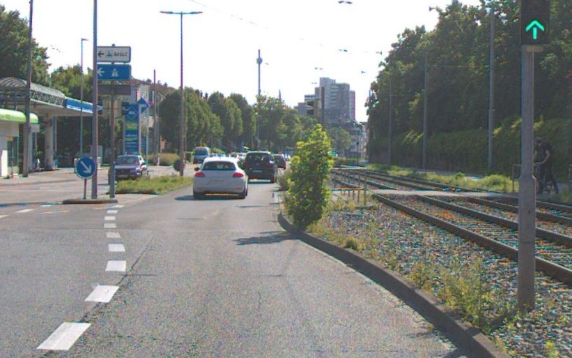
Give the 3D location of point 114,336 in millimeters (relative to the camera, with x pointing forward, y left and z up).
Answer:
(9628, 1463, -1281)

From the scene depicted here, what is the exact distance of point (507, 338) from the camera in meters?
9.41

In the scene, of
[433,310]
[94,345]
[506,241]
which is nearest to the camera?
[94,345]

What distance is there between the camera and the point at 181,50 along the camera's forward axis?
6046 centimetres

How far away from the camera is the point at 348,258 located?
53.8 feet

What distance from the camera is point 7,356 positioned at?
868cm

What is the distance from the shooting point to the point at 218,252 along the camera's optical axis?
1787 centimetres

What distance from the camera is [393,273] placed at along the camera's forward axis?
13.8 meters

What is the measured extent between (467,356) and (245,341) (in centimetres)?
184

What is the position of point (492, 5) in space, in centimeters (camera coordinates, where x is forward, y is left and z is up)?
(7209, -1327, 1058)

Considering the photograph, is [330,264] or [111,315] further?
[330,264]

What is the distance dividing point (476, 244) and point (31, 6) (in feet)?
186

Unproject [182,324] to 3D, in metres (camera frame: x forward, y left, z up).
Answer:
(10.34, 0.94, -1.27)

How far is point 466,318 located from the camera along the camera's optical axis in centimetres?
1000

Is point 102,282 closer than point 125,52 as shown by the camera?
Yes

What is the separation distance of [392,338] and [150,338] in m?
2.08

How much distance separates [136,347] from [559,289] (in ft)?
20.2

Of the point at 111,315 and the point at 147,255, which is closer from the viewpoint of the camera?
the point at 111,315

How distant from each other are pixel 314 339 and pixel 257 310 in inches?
69.5

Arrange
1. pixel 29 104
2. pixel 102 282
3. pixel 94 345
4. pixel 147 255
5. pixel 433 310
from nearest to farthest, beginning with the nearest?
pixel 94 345, pixel 433 310, pixel 102 282, pixel 147 255, pixel 29 104

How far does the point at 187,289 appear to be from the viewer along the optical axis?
12.9 metres

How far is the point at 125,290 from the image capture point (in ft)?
41.9

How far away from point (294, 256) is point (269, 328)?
712cm
